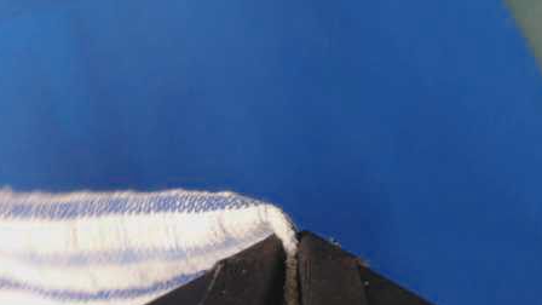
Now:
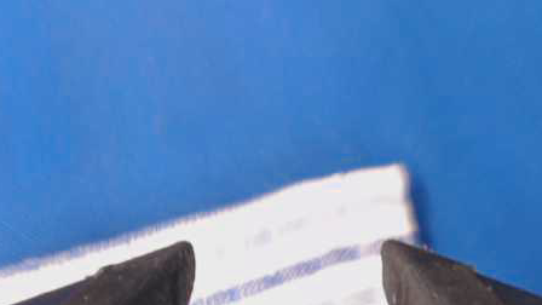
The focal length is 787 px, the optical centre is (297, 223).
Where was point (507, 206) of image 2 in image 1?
[400, 136]
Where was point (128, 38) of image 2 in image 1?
[129, 48]
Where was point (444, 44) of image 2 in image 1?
[349, 36]
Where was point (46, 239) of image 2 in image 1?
[81, 178]
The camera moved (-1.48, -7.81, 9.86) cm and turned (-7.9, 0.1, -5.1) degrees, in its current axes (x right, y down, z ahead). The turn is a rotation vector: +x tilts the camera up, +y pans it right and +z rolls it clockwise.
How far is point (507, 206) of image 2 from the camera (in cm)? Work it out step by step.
In image 1: (400, 136)
Lens distortion: small
With the camera's turn undone = (400, 136) rotated by (7.9, -0.1, 5.1) degrees = (414, 34)
Disparity in y = 34 − 206 = -172 px
Pixels from centre = 34 − 223 = -189 px
Depth = (focal length × move down − pixels from centre × move ahead) ÷ disparity = (787 × (-7.81) − (-189) × 9.86) ÷ (-172) = (-6146.47 − (-1863.54)) ÷ (-172) = -4282.93 ÷ (-172) = 24.9 cm
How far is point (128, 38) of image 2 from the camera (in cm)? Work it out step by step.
In image 1: (129, 48)
Lens distortion: small
With the camera's turn undone = (129, 48) rotated by (7.9, -0.1, 5.1) degrees = (142, -85)
Disparity in y = -85 − 38 = -123 px
Pixels from centre = -85 − 223 = -308 px
Depth = (focal length × move down − pixels from centre × move ahead) ÷ disparity = (787 × (-7.81) − (-308) × 9.86) ÷ (-123) = (-6146.47 − (-3036.88)) ÷ (-123) = -3109.59 ÷ (-123) = 25.3 cm
